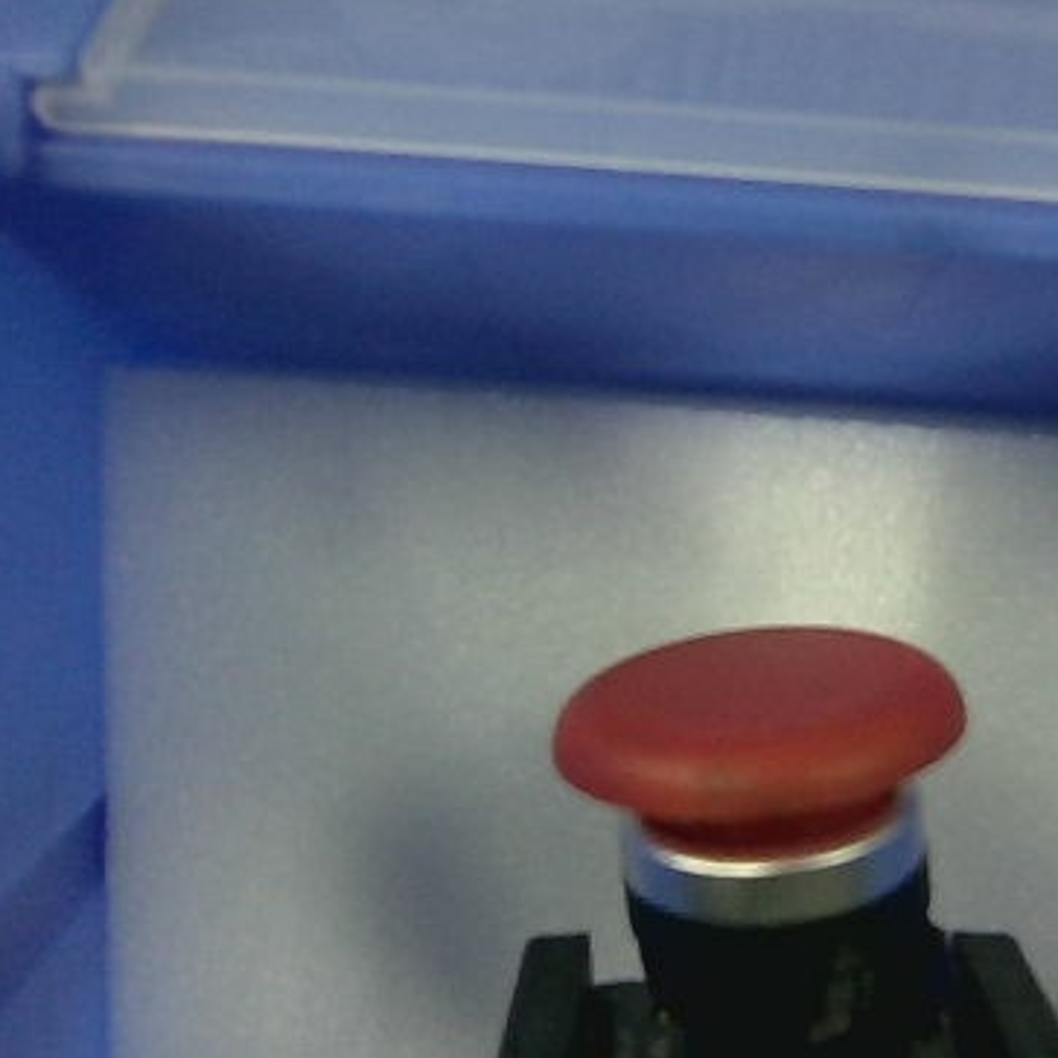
Checking: how far is the red-capped button located at (753, 744) from my camera right now? A rough figure will do. Tell me briefly.
About 13 centimeters.

Need to know how long the red-capped button located at (753, 744) is before moving on. A rough figure will do. Tell me briefly.
Maybe 4 centimeters.

